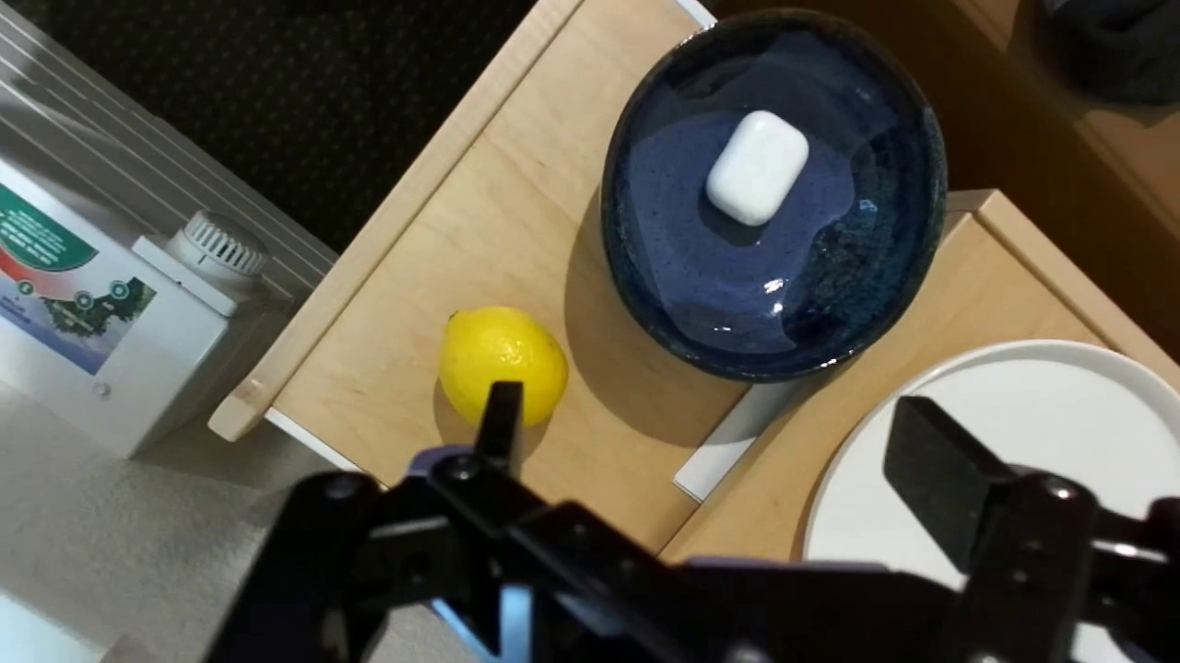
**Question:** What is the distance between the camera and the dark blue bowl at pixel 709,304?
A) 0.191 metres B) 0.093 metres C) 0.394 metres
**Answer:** C)

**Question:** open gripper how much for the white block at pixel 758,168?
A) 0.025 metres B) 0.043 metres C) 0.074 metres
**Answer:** B)

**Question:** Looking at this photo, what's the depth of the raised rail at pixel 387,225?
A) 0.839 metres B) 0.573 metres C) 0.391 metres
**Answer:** C)

